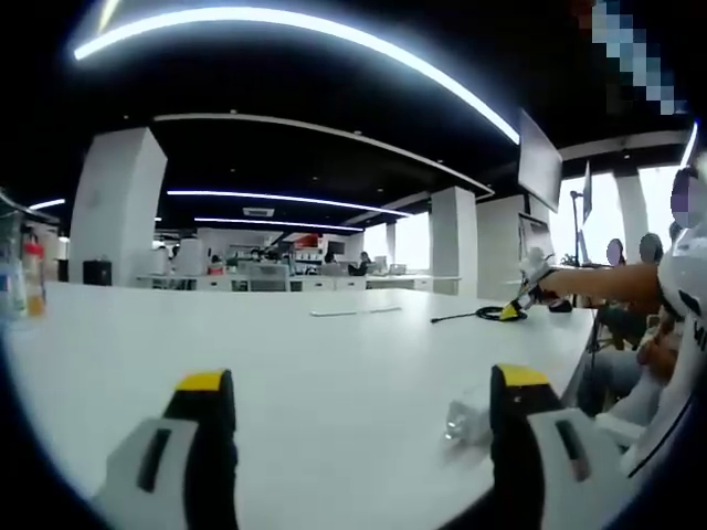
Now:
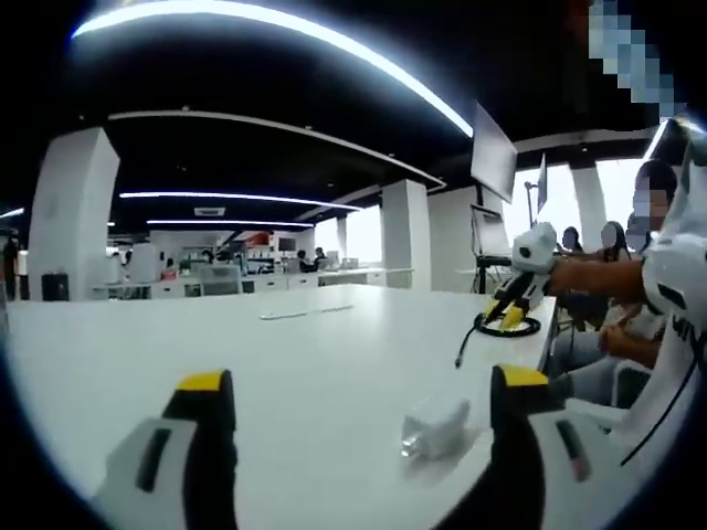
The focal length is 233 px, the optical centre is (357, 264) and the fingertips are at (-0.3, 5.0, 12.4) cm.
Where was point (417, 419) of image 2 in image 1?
[463, 403]
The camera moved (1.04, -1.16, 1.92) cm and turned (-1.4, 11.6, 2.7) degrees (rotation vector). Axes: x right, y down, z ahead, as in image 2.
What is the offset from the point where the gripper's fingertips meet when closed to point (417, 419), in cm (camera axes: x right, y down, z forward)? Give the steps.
In image 1: (463, 403)
Lens distortion: large, but it mostly cancels out here
Without the rotation = (463, 403) rotated by (1.4, -11.6, -2.7) degrees = (415, 383)
Parallax in y = 383 - 419 = -36 px
Pixels from centre = 383 - 264 = 119 px
Depth = (focal length × move down - pixels from centre × move ahead) / parallax = (233 × (-1.16) - 119 × 1.92) / (-36) = (-270.28 - 228.48) / (-36) = -498.76 / (-36) = 13.9 cm
Right of the camera ≈ 4.3 cm
Down from the camera ≈ 11.3 cm
Offset = (right, down, depth) - fingertips = (4.3, 11.3, 13.9) - (-0.3, 5.0, 12.4) = (4.6, 6.3, 1.5) cm
If I closed now, would that point be between the fingertips? no
